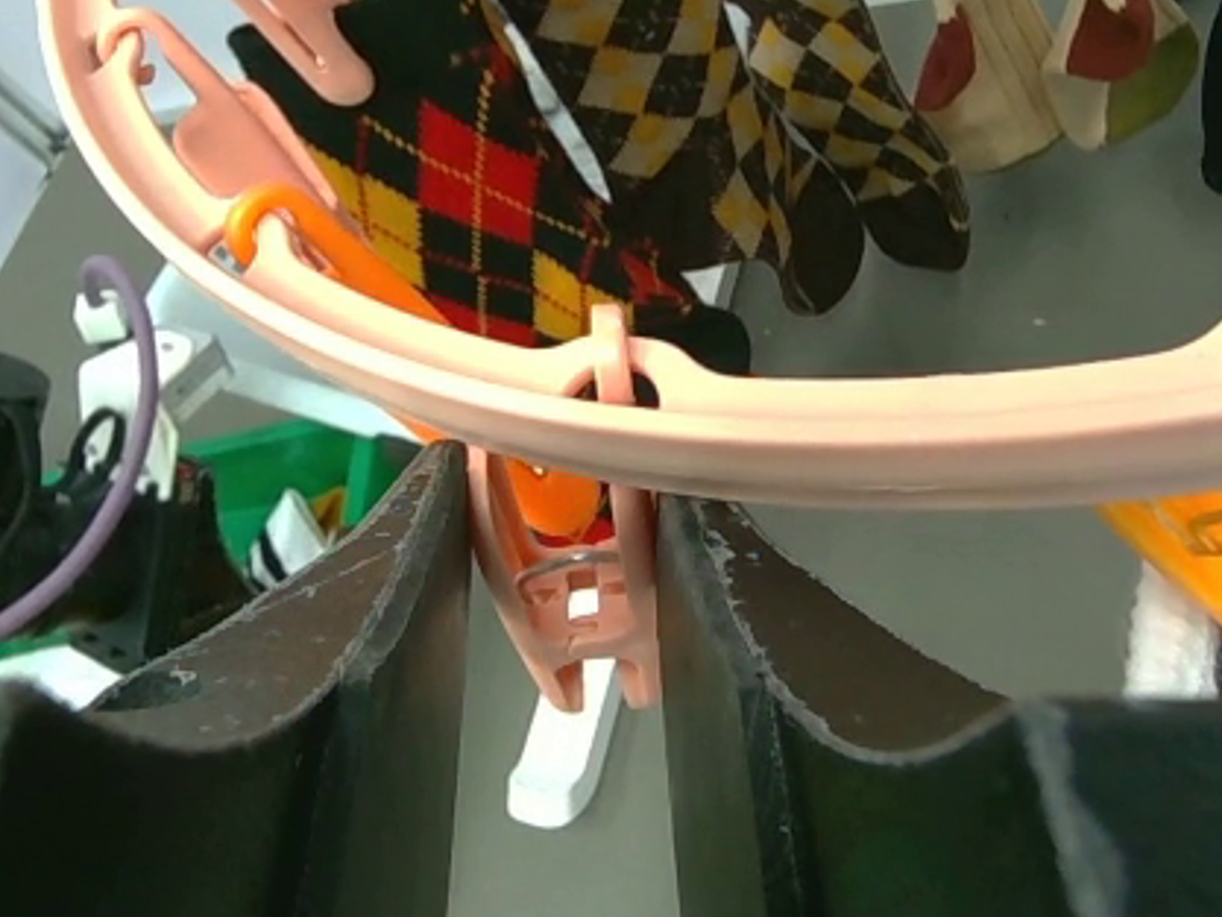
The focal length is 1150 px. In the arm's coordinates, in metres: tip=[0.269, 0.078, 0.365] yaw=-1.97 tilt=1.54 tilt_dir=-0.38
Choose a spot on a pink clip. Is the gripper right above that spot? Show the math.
Pink clip: at (534, 578)
Spot straight below the gripper: (568, 467)
Error right in the image ≈ -0.009 m
Error up in the image ≈ -0.010 m
Image right, in the arm's axes = (cos(yaw), sin(yaw)) = (cos(-1.97), sin(-1.97)) = (-0.389, -0.921)
Image up, in the arm's axes = (-sin(yaw), cos(yaw)) = (0.921, -0.389)
Move = error right × image right + error up × image up = -0.009 × (-0.389, -0.921) + (-0.010) × (0.921, -0.389) = (-0.006, 0.012) m
Goal = tip + move = (0.269, 0.078) + (-0.006, 0.012) = (0.263, 0.090) m
Length of the move = √((-0.006)² + 0.012²) = 0.013 m
Lined up (within 0.02 m)? 0.013 < 0.02, so yes
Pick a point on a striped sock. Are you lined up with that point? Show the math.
Striped sock: at (980, 89)
Spot straight below the gripper: (568, 467)
Error right in the image ≈ 0.076 m
Error up in the image ≈ 0.270 m
Image right, in the arm's axes = (cos(yaw), sin(yaw)) = (cos(-1.97), sin(-1.97)) = (-0.389, -0.921)
Image up, in the arm's axes = (-sin(yaw), cos(yaw)) = (0.921, -0.389)
Move = error right × image right + error up × image up = 0.076 × (-0.389, -0.921) + 0.270 × (0.921, -0.389) = (0.219, -0.175) m
Goal = tip + move = (0.269, 0.078) + (0.219, -0.175) = (0.488, -0.097) m
Length of the move = √(0.219² + (-0.175)²) = 0.280 m
Lined up (within 0.02 m)? 0.280 ≥ 0.02, so no
